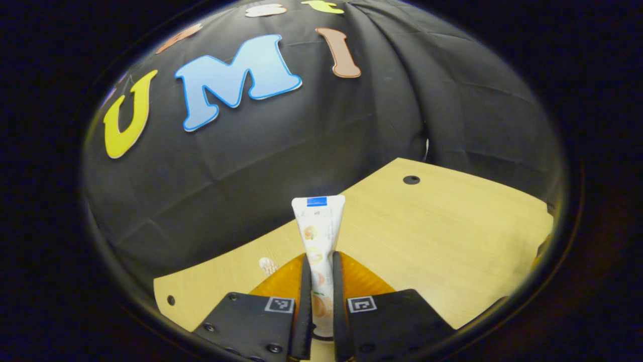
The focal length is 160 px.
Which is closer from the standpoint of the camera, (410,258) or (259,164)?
(410,258)

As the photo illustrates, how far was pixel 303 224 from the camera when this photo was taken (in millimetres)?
124

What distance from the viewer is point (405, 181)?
16.70 inches

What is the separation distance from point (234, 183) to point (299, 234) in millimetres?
257

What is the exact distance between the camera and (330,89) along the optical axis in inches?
19.50

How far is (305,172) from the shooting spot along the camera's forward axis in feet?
1.719

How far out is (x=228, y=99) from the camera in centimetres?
35.8

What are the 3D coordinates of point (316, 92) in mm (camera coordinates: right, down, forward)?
(-16, -360, 475)

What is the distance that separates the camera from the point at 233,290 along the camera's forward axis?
21.0 centimetres

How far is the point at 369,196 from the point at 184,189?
1.798 feet

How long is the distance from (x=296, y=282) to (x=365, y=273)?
5.1 centimetres

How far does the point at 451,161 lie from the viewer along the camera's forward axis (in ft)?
1.942

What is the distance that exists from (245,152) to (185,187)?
23.6 centimetres

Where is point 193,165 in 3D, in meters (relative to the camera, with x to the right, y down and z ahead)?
(-0.377, -0.061, 0.362)

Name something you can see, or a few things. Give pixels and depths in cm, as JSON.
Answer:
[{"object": "toothpaste", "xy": [320, 236], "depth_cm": 12.1}]

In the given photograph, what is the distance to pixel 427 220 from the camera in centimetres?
26.7

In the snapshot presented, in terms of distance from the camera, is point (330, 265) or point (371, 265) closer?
point (330, 265)

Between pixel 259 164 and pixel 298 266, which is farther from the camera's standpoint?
pixel 259 164
